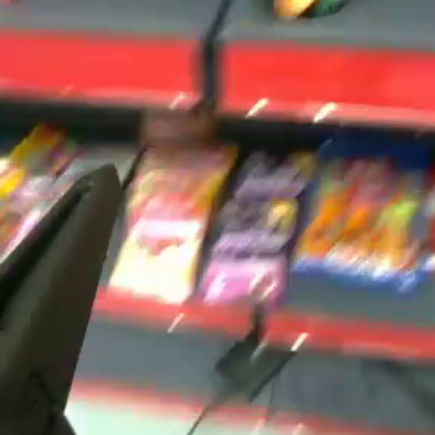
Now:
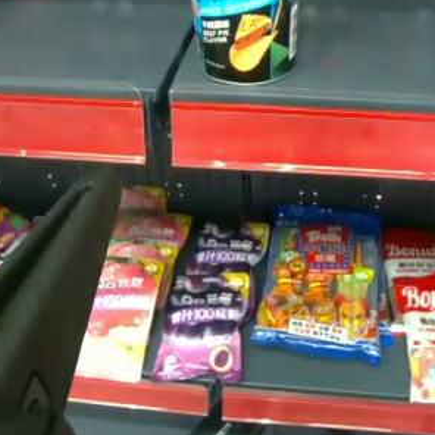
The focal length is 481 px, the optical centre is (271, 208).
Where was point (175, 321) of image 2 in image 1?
[221, 246]
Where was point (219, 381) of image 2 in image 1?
[261, 305]
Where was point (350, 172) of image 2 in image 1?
[396, 116]
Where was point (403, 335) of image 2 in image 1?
out of view
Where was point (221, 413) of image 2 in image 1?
[261, 333]
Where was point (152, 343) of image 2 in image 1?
[199, 265]
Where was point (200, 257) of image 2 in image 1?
[246, 185]
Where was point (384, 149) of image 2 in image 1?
[432, 93]
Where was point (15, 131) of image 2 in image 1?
[70, 70]
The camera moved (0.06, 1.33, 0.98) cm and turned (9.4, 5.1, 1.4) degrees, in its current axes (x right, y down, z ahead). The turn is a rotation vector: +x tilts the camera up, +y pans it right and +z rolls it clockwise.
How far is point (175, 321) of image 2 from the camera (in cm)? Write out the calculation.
In image 1: (221, 246)
Lens distortion: small
Corrected for the turn = (221, 246) rotated by (-9.4, -5.1, -1.4) degrees = (177, 330)
Parallax in y = 330 − 321 = 9 px, too small to triangulate
Depth by eye ≈ 62.8 cm
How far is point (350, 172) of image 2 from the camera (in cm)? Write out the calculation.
In image 1: (396, 116)
Lens distortion: small
Corrected for the turn = (396, 116) rotated by (-9.4, -5.1, -1.4) degrees = (348, 195)
Parallax in y = 195 − 172 = 23 px
Pixels from centre = 195 − 208 = -13 px
Depth = (focal length × move down − pixels from centre × move ahead) / parallax = (481 × 1.33 − (-13) × 0.98) / 23 = (639.73 − (-12.74)) / 23 = 652.47 / 23 = 28.4 cm
